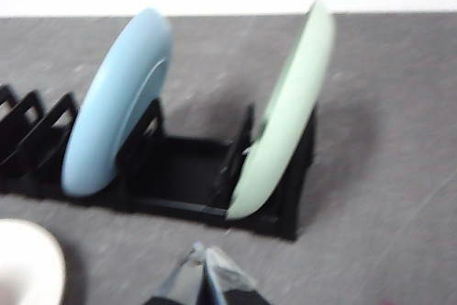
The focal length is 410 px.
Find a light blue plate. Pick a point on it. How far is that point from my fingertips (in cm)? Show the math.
Where the fingertips would meet: at (205, 258), depth ~ 13.4 cm
Light blue plate: at (129, 78), depth ~ 33.9 cm
Ahead = object depth - fingertip depth = 33.9 - 13.4 = 20.5 cm
Right of the fingertips ~ -6.2 cm
Down from the fingertips ~ -10.8 cm
Straight-line distance = sqrt(ahead**2 + right**2 + down**2) = sqrt(20.5**2 + (-6.2)**2 + (-10.8)**2) = 24.0 cm
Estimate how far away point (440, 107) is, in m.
0.49
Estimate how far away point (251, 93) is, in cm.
58.0
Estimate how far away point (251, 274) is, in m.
0.37
